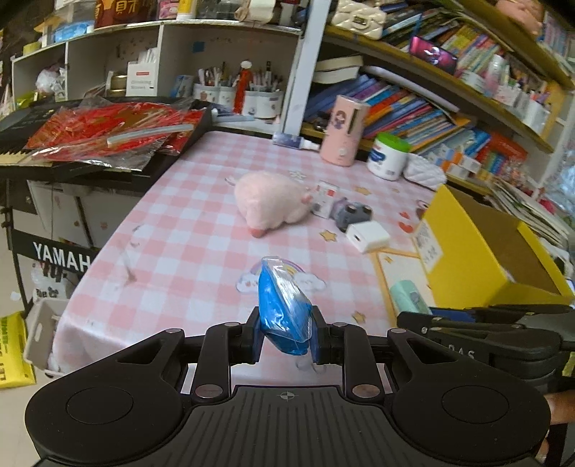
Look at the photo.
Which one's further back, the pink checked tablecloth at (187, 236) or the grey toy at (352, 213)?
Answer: the grey toy
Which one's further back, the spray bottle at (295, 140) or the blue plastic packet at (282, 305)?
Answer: the spray bottle
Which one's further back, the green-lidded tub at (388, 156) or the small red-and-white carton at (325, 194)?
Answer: the green-lidded tub
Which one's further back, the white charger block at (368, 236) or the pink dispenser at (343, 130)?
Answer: the pink dispenser
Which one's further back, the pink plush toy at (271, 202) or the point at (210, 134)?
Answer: the point at (210, 134)
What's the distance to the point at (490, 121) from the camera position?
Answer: about 0.722 metres
